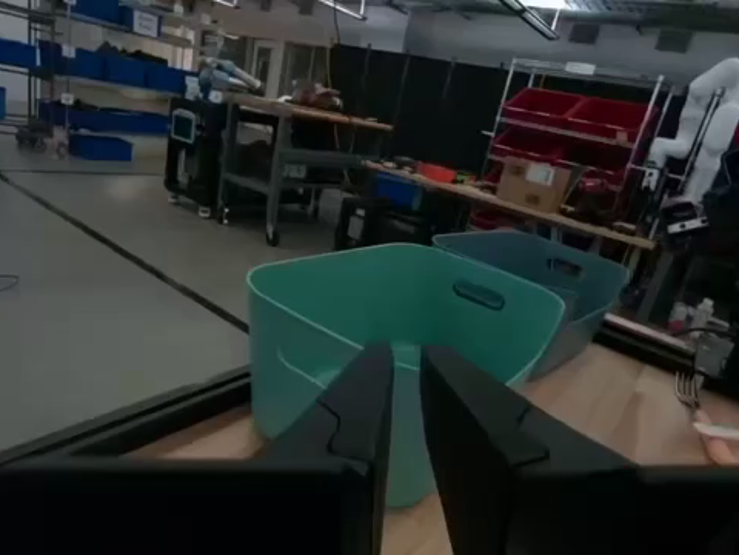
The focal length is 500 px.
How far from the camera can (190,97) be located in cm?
396.5

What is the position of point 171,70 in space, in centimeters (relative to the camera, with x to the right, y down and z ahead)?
(-207.1, -216.8, 520.5)

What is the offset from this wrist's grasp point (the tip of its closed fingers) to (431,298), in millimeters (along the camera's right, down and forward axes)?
(59, 3, 442)

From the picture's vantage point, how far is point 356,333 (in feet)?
1.666

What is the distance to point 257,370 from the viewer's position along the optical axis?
1.147ft

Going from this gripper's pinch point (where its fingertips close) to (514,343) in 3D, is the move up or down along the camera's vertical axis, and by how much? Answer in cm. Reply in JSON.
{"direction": "down", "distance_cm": 4.5}

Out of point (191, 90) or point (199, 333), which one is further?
point (191, 90)

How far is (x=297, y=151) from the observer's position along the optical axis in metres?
3.670

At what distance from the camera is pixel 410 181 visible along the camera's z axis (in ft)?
10.251

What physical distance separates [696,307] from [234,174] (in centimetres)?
323.2

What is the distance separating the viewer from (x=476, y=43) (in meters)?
4.985

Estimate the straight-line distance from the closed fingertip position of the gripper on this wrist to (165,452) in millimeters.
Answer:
295

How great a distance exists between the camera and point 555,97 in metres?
4.005

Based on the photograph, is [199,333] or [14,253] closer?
[199,333]

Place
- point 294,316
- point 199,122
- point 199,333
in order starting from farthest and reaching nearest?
point 199,122
point 199,333
point 294,316

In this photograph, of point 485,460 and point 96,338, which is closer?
point 485,460

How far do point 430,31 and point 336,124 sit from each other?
6.236 feet

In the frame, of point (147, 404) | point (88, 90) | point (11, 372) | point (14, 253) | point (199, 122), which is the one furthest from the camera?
point (88, 90)

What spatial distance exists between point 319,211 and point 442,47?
2.112 meters

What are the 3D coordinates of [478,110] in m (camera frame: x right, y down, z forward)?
(0.936, -1.441, 4.309)

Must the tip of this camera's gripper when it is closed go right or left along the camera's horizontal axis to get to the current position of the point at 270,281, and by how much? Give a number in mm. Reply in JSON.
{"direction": "left", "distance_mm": 86}

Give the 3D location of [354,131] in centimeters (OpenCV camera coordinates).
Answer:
(-12.0, -119.4, 410.7)

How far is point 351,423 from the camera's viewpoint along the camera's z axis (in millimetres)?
68

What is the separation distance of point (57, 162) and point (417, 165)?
3.684 m

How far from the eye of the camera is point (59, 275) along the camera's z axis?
2.530m

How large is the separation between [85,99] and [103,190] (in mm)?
1444

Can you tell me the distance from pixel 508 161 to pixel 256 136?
2.141m
